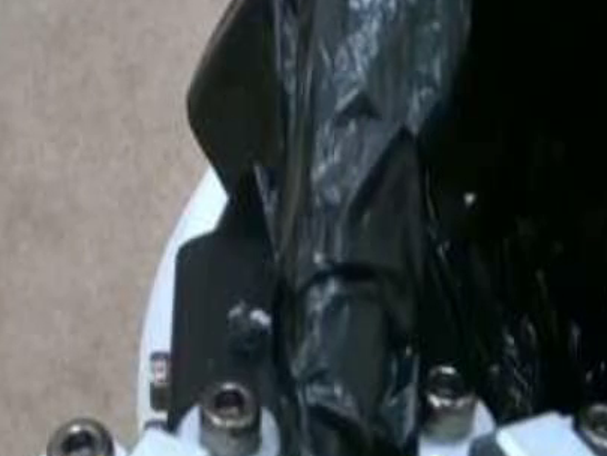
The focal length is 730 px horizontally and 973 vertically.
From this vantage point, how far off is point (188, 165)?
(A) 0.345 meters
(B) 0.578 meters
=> (B)
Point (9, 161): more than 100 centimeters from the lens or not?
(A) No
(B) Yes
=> (A)
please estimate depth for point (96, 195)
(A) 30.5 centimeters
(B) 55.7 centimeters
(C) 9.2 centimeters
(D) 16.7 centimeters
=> (B)
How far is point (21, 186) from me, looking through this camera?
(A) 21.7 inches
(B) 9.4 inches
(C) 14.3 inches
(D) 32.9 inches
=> (A)
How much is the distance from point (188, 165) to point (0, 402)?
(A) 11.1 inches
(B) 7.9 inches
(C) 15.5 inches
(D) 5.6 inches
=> (B)
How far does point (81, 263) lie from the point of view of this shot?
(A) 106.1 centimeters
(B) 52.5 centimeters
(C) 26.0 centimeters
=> (B)
